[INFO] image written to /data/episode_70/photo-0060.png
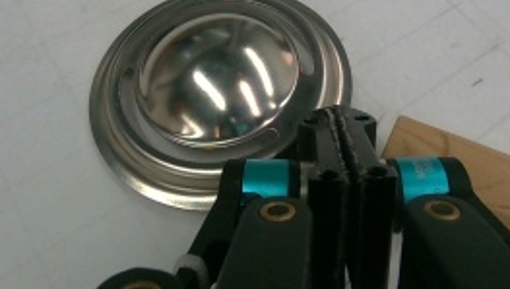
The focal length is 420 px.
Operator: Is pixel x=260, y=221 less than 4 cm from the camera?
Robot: No
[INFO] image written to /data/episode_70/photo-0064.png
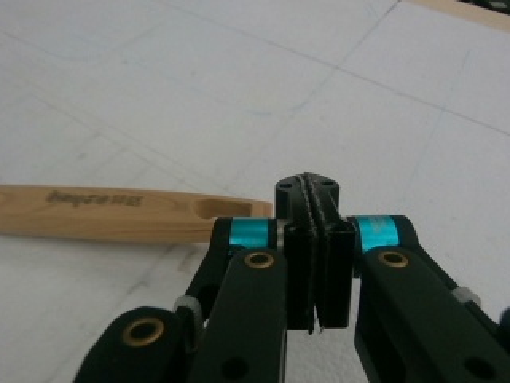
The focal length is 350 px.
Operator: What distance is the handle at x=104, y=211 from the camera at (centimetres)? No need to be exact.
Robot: About 13 cm
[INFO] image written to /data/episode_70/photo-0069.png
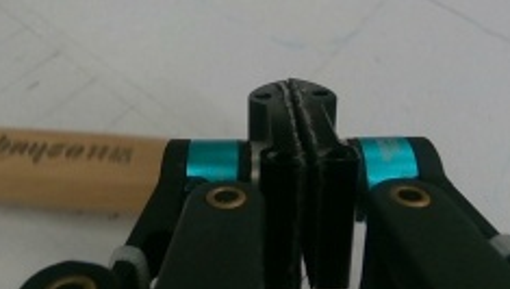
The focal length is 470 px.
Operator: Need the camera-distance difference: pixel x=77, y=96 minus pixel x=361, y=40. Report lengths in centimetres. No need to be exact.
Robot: About -3 cm
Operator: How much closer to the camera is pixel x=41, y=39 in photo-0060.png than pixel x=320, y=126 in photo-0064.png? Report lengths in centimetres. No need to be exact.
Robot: 6 cm
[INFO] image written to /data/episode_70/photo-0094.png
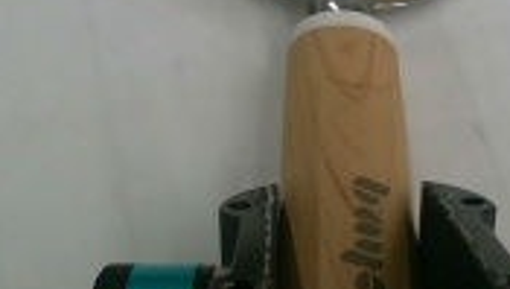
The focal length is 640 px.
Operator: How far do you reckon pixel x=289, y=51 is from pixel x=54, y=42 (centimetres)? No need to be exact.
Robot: About 5 cm
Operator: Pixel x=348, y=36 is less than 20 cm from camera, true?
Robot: Yes
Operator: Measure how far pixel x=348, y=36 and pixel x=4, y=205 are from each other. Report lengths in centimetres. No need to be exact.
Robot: About 7 cm
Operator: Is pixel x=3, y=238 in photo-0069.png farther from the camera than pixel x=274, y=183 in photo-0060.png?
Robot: Yes
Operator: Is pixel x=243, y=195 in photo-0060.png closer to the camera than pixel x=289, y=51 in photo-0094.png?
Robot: Yes
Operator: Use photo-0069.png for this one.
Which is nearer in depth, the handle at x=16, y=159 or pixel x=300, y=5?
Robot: The handle at x=16, y=159
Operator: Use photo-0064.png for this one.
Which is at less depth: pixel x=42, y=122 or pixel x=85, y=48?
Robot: Pixel x=42, y=122
